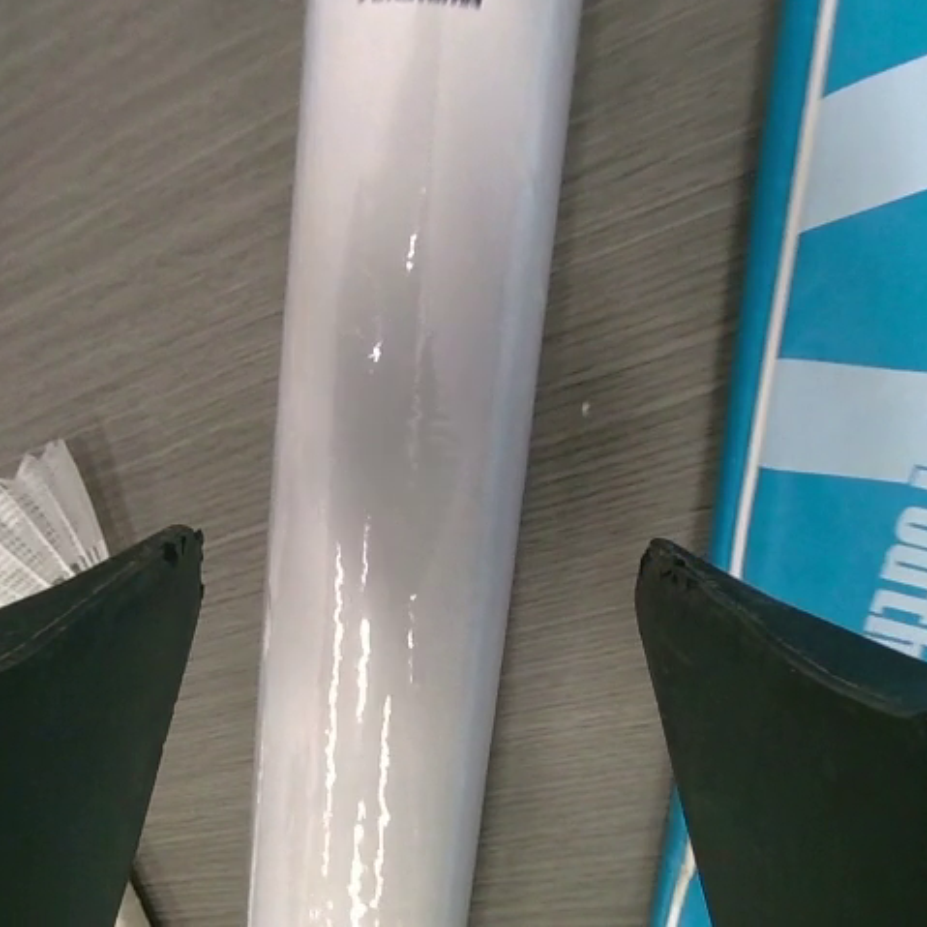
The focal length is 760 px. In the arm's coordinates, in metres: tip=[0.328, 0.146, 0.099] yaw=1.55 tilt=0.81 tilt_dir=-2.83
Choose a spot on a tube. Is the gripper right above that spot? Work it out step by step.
Tube: at (432, 99)
Where the gripper would land: (462, 522)
Offset right in the picture ≈ -0.003 m
Offset up in the picture ≈ 0.093 m
Picture right, in the arm's axes = (cos(yaw), sin(yaw)) = (cos(1.55), sin(1.55)) = (0.021, 1.000)
Picture up, in the arm's axes = (-sin(yaw), cos(yaw)) = (-1.000, 0.021)
Move = offset right × picture right + offset up × picture up = -0.003 × (0.021, 1.000) + 0.093 × (-1.000, 0.021) = (-0.093, -0.001) m
New position = tip + move = (0.328, 0.146) + (-0.093, -0.001) = (0.235, 0.145) m
Distance to move = √((-0.093)² + (-0.001)²) = 0.093 m
Lined up (within 0.02 m)? 0.093 ≥ 0.02, so no
